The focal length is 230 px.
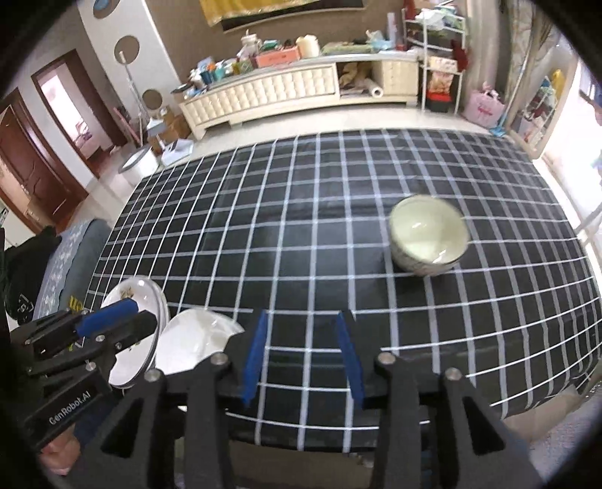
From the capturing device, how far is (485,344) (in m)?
0.205

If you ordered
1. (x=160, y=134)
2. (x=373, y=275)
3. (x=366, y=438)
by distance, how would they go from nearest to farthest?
(x=366, y=438)
(x=373, y=275)
(x=160, y=134)

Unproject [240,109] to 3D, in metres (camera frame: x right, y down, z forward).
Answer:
(-0.439, -1.060, 1.398)

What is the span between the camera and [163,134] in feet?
4.714

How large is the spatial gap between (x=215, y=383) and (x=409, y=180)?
1.348 feet

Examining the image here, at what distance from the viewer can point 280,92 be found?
1.298m

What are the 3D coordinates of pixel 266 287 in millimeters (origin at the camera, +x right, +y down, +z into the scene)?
(-47, 44, 311)

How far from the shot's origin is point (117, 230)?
47.4 centimetres

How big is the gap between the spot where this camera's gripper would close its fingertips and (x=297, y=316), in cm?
15.7

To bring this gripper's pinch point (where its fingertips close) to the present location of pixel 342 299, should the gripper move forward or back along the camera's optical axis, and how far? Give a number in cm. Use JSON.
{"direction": "forward", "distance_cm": 15.2}

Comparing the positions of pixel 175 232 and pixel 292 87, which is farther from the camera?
pixel 292 87

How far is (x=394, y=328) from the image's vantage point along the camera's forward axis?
0.249 m

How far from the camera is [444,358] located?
0.214 m

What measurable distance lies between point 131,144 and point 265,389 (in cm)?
356.5

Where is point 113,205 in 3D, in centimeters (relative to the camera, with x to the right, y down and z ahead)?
(-163.0, -42.8, 147.6)

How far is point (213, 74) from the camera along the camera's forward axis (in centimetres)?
114.8

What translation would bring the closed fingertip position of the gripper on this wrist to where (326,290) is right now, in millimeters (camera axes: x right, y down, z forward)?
(31, 9, 163)

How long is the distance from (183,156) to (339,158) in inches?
60.00

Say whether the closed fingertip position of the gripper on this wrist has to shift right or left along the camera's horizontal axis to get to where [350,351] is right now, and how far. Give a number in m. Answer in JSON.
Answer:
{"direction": "right", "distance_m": 0.019}

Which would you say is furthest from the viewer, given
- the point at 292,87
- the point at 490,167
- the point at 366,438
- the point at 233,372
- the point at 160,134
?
the point at 160,134

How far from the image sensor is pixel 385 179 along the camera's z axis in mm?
373

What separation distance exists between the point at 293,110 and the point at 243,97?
0.393 metres

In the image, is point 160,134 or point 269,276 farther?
point 160,134

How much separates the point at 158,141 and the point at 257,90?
2.832 ft

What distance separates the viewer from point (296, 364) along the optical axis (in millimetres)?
250

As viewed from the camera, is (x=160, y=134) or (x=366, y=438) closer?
(x=366, y=438)

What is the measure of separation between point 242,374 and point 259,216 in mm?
331
